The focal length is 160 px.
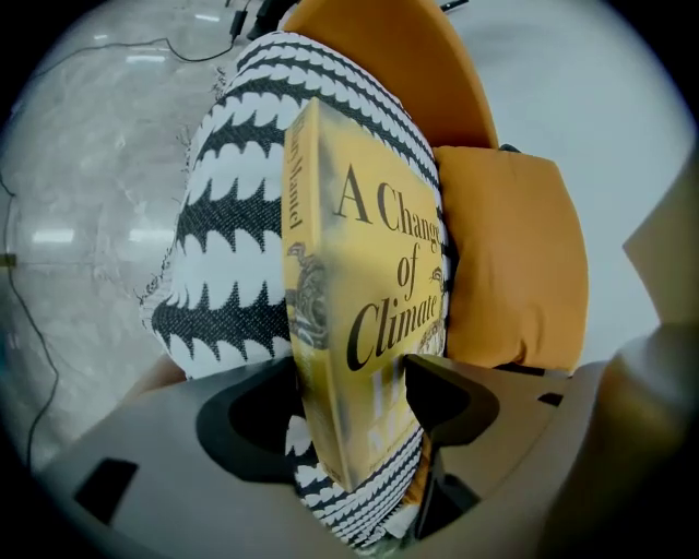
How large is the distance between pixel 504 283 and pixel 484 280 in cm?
3.2

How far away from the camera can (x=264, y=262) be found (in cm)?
8.7

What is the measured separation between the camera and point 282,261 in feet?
0.303

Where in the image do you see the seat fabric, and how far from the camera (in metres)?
[218, 218], 0.075 metres

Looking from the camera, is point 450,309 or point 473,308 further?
point 450,309

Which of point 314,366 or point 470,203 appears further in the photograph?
point 470,203

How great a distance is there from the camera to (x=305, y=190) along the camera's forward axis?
6.3 cm

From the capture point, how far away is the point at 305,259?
0.065 m

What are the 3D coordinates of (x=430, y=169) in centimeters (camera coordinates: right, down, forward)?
(14.5, -19.9, 25.0)

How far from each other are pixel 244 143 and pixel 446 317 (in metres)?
0.331

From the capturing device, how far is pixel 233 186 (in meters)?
0.078

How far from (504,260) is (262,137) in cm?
33.0

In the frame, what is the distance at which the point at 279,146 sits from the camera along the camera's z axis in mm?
89

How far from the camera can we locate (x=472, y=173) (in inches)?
9.40

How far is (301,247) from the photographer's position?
0.065 metres

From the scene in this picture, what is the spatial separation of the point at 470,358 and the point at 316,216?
31.7cm

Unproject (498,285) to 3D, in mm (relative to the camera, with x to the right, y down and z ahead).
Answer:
(228, 10, 205)

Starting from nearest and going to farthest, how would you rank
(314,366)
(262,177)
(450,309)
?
(314,366), (262,177), (450,309)
